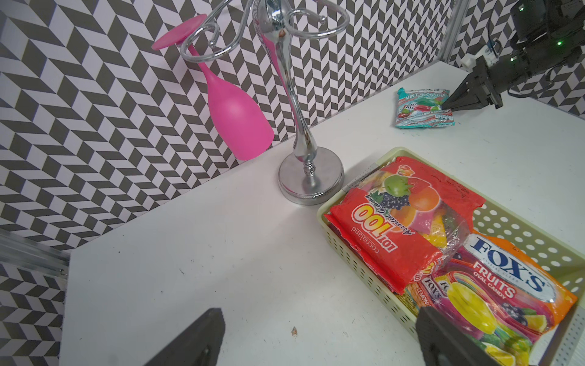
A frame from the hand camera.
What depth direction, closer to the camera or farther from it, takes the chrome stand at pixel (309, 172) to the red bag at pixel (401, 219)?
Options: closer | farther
closer

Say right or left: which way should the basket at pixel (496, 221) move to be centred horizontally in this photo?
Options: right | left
left

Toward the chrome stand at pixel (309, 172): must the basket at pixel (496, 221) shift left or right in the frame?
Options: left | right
left

